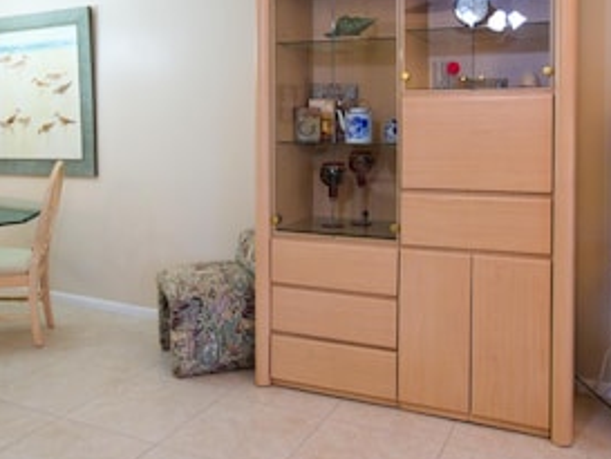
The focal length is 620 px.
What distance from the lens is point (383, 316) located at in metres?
2.79

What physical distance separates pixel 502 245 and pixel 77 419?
1908 mm

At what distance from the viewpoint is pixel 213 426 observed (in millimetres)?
2648

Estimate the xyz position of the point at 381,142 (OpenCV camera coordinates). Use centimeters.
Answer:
(36, -43, 294)

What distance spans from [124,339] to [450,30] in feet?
8.04

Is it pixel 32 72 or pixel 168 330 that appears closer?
pixel 168 330

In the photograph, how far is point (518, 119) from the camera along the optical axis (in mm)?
2460

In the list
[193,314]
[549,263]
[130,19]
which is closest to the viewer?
[549,263]

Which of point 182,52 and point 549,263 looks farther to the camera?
point 182,52

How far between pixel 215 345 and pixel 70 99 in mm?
1982

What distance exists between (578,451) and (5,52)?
13.3ft

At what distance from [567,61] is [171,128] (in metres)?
2.27

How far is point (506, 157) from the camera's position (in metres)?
2.50

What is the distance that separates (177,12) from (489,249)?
226cm

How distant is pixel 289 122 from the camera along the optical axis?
2981mm

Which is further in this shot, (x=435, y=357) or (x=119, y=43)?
(x=119, y=43)

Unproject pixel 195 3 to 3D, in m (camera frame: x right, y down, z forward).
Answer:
(-0.65, -1.34, 3.48)

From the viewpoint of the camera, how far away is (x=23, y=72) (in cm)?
405

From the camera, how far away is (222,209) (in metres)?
3.62

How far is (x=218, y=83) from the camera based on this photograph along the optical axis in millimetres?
3503

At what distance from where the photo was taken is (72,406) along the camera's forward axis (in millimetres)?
2804

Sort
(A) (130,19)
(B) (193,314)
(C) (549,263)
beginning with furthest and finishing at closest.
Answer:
(A) (130,19) > (B) (193,314) > (C) (549,263)

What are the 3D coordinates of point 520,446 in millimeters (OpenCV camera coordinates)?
(825, 820, 2561)
